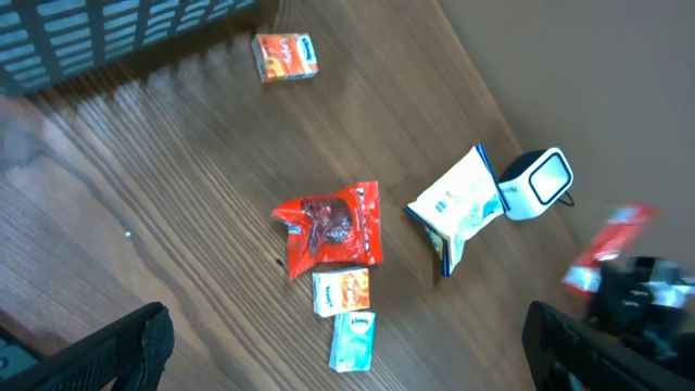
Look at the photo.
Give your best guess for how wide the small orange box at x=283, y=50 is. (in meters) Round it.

0.07 m

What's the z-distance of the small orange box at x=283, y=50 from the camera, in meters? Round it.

0.44 m

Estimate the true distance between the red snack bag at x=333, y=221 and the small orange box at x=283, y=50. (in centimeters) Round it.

22 cm

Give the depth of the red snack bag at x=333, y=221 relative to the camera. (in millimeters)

426 mm

